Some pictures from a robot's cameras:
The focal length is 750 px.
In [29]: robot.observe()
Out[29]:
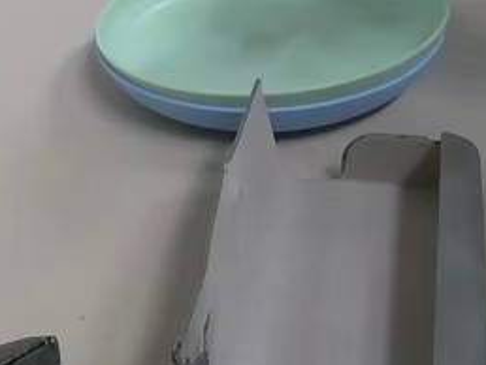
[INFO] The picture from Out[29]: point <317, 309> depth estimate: 11 inches
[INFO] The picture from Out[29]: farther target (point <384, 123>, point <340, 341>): point <384, 123>
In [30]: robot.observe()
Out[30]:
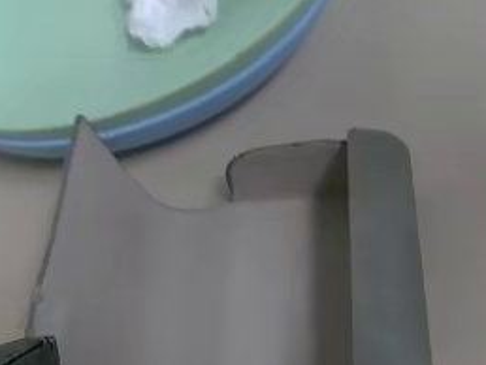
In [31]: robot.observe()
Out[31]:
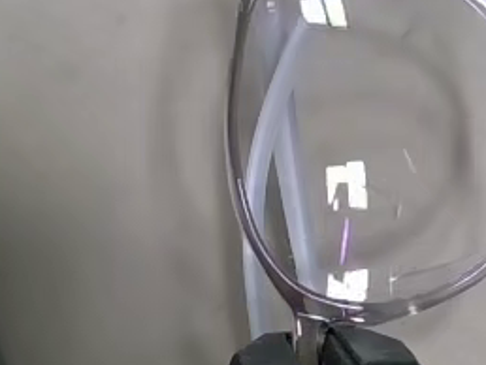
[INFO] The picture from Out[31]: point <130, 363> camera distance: 5 inches
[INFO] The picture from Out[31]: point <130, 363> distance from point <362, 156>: 2 inches
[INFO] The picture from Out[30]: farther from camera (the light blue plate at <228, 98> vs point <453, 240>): the light blue plate at <228, 98>
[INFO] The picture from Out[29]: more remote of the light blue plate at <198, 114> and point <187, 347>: the light blue plate at <198, 114>
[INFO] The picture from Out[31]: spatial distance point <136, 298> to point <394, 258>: 2 inches
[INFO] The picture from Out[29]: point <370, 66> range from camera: 16 inches
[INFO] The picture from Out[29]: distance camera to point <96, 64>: 18 inches
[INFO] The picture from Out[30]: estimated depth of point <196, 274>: 10 inches
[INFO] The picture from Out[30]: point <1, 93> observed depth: 12 inches
